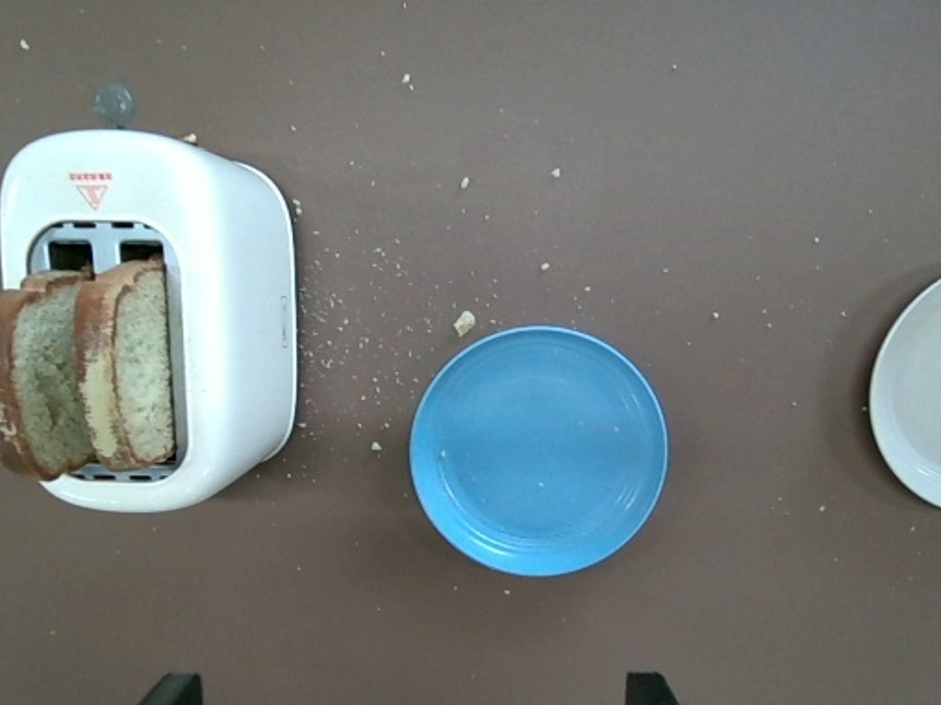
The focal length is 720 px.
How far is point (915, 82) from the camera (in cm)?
51.2
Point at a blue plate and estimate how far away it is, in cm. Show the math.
Pixel: (539, 446)
Edges: (449, 541), (628, 361)
Size in pixels = √((628 - 449)² + (541 - 361)²) = 254 px
Actual size ≈ 19.7 cm
Depth = focal length · actual size / size in pixels = 720 · 19.7 / 254 = 55.8 cm
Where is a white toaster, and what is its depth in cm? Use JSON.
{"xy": [104, 197], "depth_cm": 39.3}
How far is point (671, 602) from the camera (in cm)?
59.5
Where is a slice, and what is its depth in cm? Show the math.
Pixel: (125, 361)
Edges: (118, 265), (129, 468)
Size in pixels = √((129 - 118)² + (468 - 265)²) = 203 px
Actual size ≈ 10.4 cm
Depth = focal length · actual size / size in pixels = 720 · 10.4 / 203 = 36.9 cm
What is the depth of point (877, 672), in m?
0.599
